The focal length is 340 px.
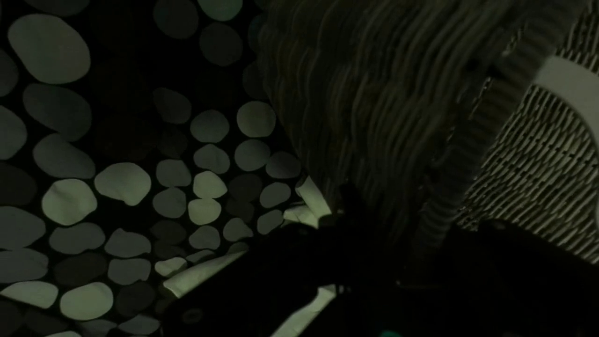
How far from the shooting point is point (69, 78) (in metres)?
0.303

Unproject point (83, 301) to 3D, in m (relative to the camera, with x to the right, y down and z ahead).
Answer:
(-0.260, 0.156, 0.410)

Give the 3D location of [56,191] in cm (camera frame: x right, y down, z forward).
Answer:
(-24.4, 2.2, 34.2)

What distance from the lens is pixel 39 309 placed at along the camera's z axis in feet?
1.283

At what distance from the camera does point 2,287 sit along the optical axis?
0.363m

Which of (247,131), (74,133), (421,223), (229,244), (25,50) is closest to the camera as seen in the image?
(421,223)

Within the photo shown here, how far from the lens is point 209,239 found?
0.446 metres

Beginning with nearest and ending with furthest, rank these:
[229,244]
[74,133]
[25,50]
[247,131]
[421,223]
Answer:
1. [421,223]
2. [25,50]
3. [74,133]
4. [247,131]
5. [229,244]

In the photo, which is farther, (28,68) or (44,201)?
(44,201)

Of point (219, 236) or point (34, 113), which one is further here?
point (219, 236)

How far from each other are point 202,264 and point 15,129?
24.9cm

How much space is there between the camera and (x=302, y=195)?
472 mm

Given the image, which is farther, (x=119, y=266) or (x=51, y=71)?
(x=119, y=266)

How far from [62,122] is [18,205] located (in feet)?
0.319

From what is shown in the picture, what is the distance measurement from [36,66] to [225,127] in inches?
6.83

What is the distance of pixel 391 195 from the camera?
12.4 cm

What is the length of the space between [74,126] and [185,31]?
0.449 ft

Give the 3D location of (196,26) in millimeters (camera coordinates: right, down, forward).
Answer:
(-101, -137, 329)

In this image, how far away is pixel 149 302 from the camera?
1.474 ft

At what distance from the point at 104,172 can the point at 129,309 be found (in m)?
0.198

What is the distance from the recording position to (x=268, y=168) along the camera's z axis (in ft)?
1.435

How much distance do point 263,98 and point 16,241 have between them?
29.2cm

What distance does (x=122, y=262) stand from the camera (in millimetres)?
408
